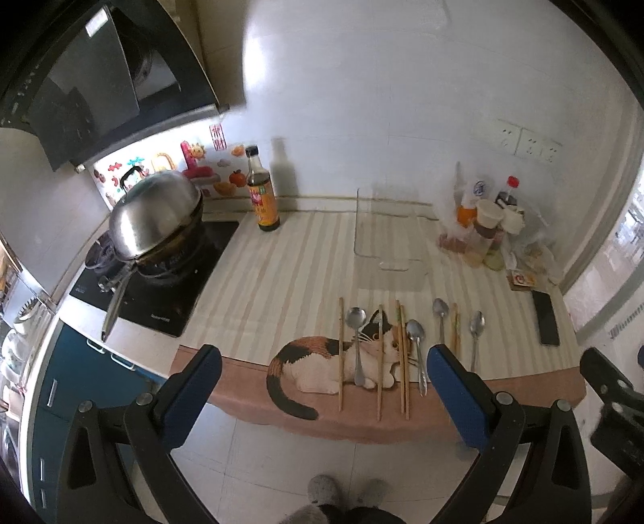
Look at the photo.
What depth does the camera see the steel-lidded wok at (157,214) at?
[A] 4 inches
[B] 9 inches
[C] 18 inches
C
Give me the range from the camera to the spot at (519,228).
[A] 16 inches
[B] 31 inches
A
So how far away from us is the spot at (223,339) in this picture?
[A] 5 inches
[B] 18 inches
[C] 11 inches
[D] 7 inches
B
